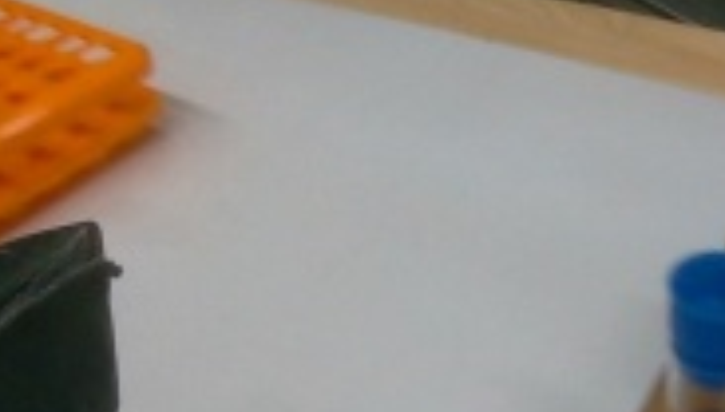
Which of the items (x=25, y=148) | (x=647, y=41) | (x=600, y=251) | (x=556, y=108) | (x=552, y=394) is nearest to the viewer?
(x=552, y=394)

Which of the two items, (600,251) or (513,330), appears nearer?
(513,330)

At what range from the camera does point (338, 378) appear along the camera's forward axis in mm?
294

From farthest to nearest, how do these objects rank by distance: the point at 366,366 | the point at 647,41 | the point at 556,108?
the point at 647,41, the point at 556,108, the point at 366,366

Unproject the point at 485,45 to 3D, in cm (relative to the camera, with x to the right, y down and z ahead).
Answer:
(6.7, -8.6, 46.1)

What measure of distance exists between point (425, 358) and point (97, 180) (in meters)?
0.20

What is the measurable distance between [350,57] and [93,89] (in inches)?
5.59

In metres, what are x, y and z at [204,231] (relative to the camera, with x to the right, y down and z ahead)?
(-0.065, 0.011, 0.369)

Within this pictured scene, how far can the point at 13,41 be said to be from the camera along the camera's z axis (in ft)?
1.41

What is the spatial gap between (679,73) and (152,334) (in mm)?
300

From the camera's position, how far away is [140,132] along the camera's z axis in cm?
43.9

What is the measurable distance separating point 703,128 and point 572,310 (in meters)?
0.13

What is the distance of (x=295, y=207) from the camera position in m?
0.37

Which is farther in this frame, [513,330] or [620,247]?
[620,247]

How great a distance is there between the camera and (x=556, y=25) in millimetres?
507

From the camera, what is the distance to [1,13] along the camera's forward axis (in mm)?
461

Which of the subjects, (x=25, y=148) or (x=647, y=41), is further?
(x=647, y=41)

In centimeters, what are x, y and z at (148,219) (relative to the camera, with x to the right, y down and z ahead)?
(-9.1, 0.6, 38.2)

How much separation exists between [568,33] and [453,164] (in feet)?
0.54

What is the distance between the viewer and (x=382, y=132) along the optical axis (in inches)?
16.10

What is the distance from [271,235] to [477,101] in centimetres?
12.7

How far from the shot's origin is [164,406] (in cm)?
29.7

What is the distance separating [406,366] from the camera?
0.963ft
